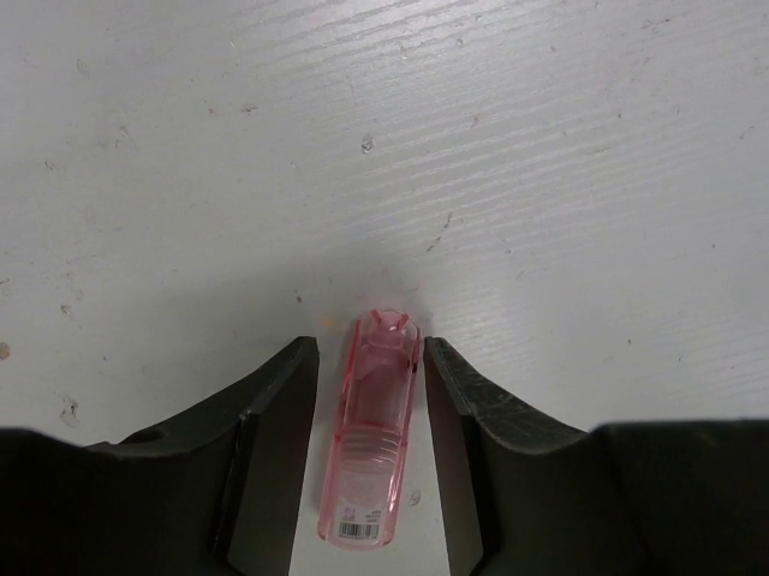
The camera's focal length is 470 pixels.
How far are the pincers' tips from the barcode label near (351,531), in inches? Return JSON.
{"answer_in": 2.4}

